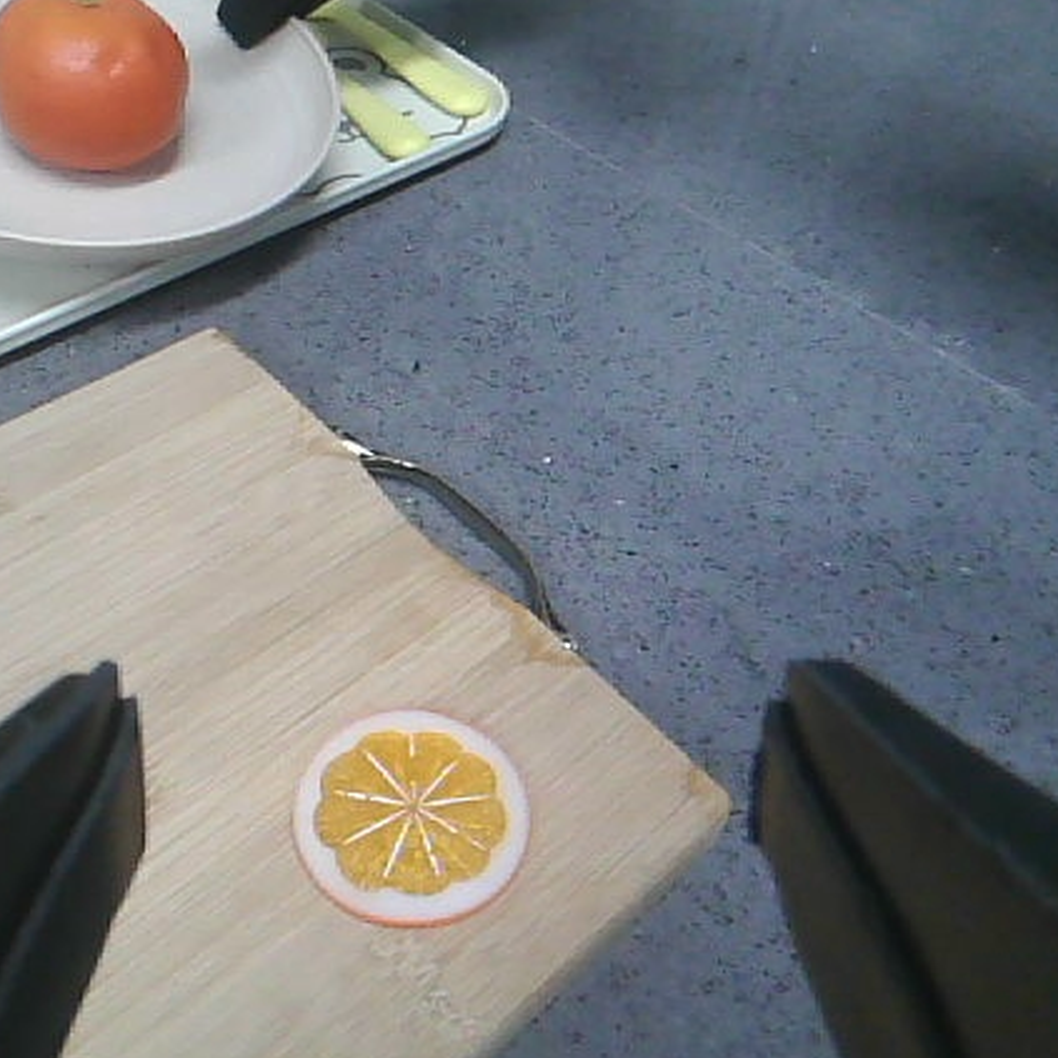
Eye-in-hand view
the orange slice z-depth (millimetres): 309
the orange slice breadth (millimetres): 59
